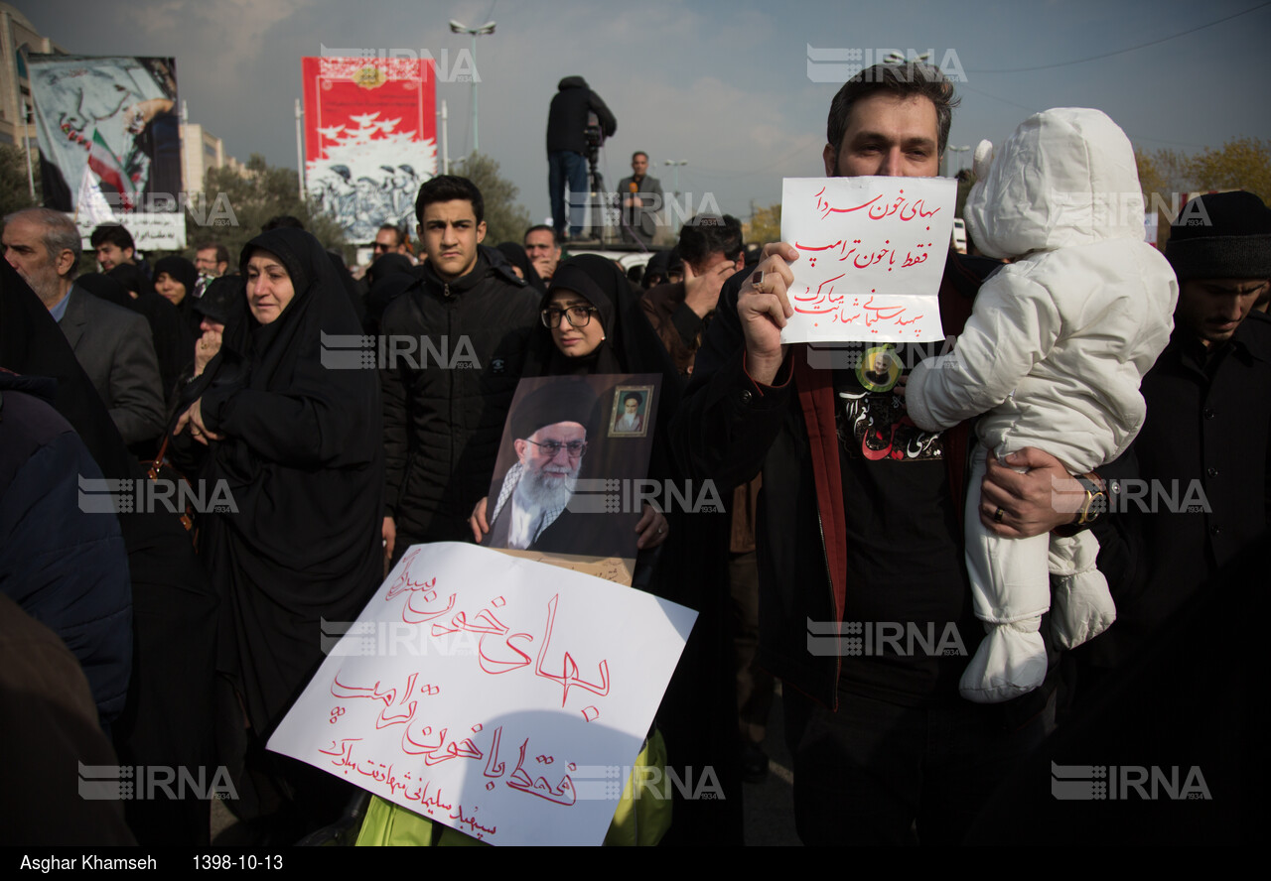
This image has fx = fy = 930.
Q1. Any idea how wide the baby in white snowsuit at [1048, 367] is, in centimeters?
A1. 27.0 cm

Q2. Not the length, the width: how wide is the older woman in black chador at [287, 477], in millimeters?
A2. 406 mm

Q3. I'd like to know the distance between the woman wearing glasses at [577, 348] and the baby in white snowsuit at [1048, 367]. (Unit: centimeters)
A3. 103.6 cm

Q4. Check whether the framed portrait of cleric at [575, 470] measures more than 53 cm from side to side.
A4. no

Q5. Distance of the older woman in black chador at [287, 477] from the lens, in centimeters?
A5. 217.9 cm

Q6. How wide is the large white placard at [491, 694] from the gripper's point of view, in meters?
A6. 0.544 m

